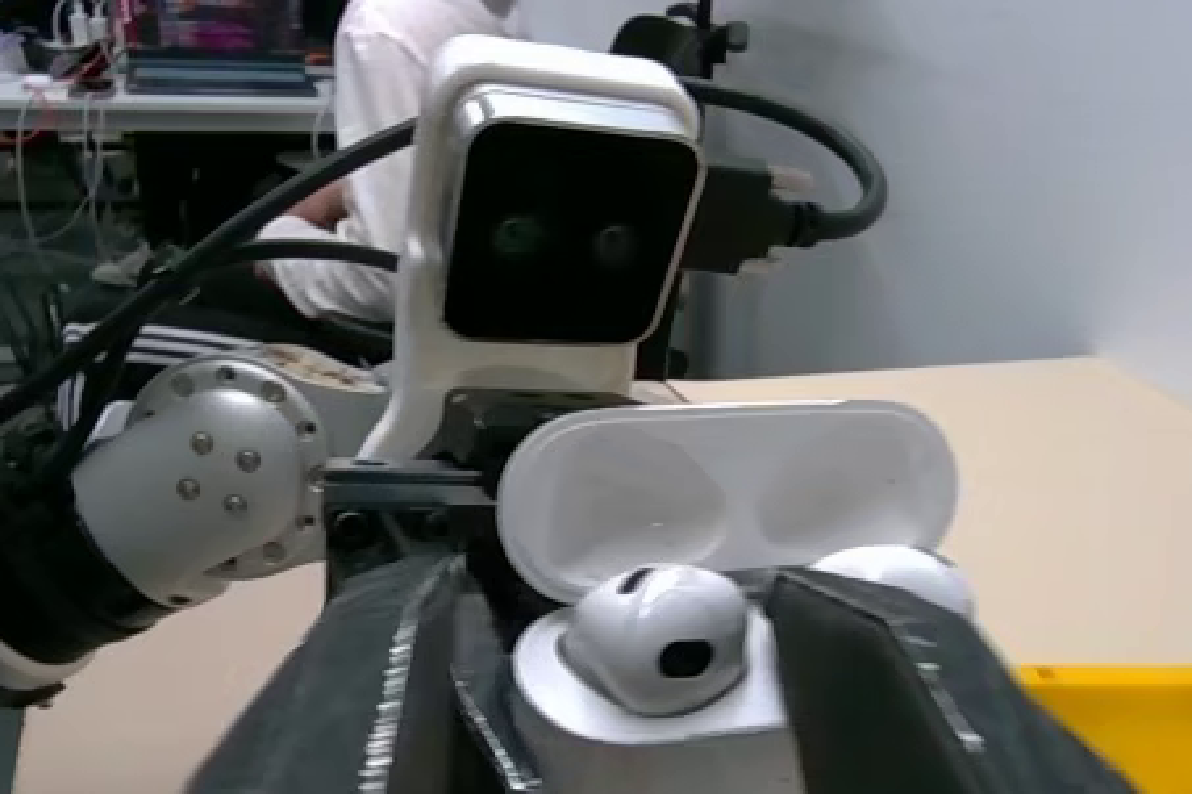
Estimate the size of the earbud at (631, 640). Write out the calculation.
Actual span ≈ 2.0 cm
Edge pixels: (564, 640), (743, 640)
Apparent span = 743 - 564 = 179 px
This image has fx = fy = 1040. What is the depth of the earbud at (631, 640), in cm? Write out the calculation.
Distance from the camera = focal length × actual span / apparent span = 1040 × 2.0 / 179 = 11.6 cm
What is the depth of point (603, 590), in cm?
11.8
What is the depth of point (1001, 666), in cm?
7.2
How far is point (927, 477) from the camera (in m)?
0.133
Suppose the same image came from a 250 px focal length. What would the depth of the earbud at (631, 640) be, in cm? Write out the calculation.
Distance from the camera = focal length × actual span / apparent span = 250 × 2.0 / 179 = 2.8 cm
